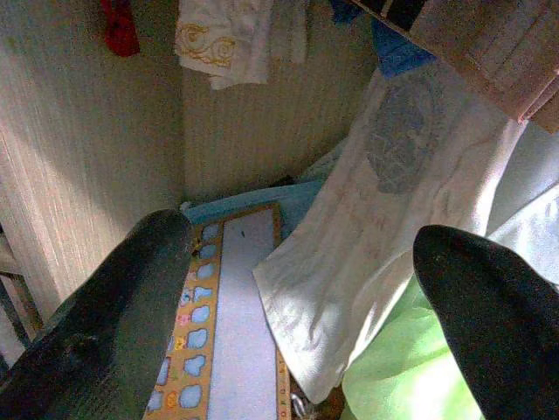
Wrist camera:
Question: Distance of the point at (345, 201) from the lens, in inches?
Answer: About 19.4 inches from the camera.

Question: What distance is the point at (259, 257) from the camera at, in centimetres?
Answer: Estimated at 57.7 centimetres.

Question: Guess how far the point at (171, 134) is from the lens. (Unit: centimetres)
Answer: It's roughly 55.7 centimetres from the lens.

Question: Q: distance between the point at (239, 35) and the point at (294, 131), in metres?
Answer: My estimate is 0.282 metres.

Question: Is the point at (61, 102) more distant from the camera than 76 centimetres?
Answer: No

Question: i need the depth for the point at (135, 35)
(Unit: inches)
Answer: The camera is 14.7 inches from the point at (135, 35).

